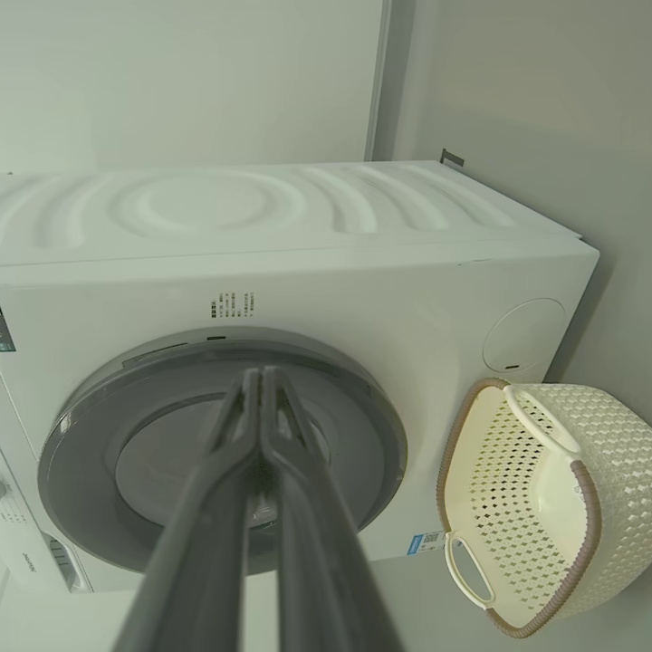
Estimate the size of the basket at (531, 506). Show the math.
Physical span ≈ 30.6 cm
Edge pixels: (458, 585), (626, 406)
Apparent span = √((626 - 458)² + (585 - 406)²) = 245 px
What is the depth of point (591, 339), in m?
0.536
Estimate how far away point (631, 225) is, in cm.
47.6
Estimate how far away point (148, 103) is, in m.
0.888
